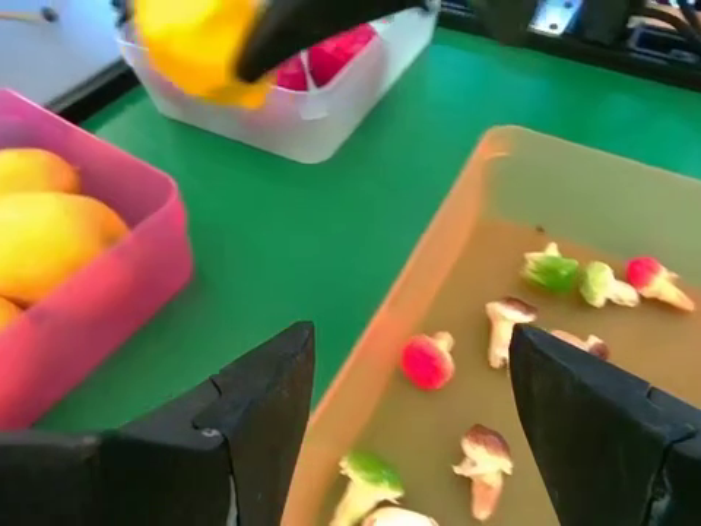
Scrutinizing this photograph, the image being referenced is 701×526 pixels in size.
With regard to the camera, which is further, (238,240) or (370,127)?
(370,127)

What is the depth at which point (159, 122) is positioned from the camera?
1.342 ft

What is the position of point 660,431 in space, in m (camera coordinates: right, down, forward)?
(0.040, 0.022, 0.059)

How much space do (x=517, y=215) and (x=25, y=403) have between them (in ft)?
0.987

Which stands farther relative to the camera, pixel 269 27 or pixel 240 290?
pixel 240 290

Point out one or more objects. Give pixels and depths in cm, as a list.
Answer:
- pink basket (127, 278): 24.9 cm
- tan basket (465, 192): 27.5 cm

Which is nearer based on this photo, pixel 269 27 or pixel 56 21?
pixel 269 27

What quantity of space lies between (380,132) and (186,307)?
0.211 meters

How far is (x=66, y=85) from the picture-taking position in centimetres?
41.6

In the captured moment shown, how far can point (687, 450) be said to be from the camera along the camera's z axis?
0.179ft

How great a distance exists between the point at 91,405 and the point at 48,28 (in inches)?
114.74

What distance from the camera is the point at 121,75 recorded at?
0.430 metres

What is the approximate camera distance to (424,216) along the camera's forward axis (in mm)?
333

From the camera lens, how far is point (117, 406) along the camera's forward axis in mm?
253

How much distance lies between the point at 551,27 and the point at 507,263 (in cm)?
29.7

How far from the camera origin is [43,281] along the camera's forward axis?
244 mm

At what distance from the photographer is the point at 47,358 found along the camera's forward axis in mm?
231

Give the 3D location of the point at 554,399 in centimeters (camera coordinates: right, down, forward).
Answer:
(3.6, 2.4, 8.2)
